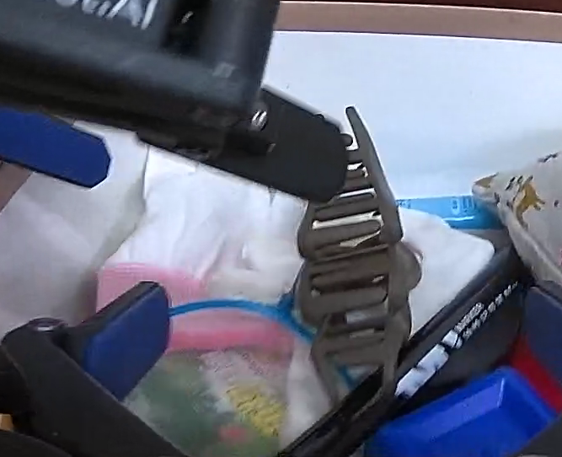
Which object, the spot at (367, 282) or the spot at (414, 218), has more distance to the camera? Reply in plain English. It would be the spot at (414, 218).
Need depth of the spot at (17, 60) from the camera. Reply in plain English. Roughly 6.8cm.
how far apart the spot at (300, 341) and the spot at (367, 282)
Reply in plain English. I get 3.7cm.
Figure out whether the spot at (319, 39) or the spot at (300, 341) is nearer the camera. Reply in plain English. The spot at (300, 341), it seems.
